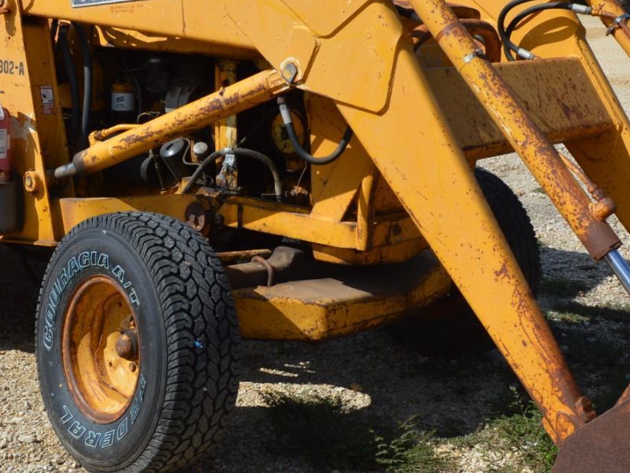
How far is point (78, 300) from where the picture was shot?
4214 millimetres

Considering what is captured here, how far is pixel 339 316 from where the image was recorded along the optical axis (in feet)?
13.8

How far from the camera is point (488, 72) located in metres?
3.44

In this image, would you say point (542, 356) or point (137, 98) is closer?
point (542, 356)

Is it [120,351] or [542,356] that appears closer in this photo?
[542,356]

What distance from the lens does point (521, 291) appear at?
3408mm

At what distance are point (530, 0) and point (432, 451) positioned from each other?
5.58 ft

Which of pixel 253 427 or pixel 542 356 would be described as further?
pixel 253 427

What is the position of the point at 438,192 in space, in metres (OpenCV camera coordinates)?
(0.37, -0.13, 3.60)

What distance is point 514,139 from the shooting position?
11.1 ft

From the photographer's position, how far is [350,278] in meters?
4.50

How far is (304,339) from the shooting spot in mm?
4197

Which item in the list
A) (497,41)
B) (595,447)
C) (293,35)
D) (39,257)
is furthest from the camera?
(39,257)

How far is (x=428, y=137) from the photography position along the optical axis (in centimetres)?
362

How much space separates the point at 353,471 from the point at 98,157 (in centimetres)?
155

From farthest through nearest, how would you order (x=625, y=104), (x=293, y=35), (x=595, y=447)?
(x=625, y=104)
(x=293, y=35)
(x=595, y=447)

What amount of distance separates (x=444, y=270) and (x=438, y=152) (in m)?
0.86

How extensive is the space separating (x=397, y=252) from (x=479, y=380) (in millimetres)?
990

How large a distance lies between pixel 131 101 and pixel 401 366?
5.47 ft

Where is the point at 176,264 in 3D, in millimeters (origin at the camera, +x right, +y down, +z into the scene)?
(-459, 92, 3898)

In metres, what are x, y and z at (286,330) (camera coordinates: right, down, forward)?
(-0.10, 0.33, 4.20)

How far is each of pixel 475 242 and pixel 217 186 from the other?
4.75 feet

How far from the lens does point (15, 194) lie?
4.80 metres
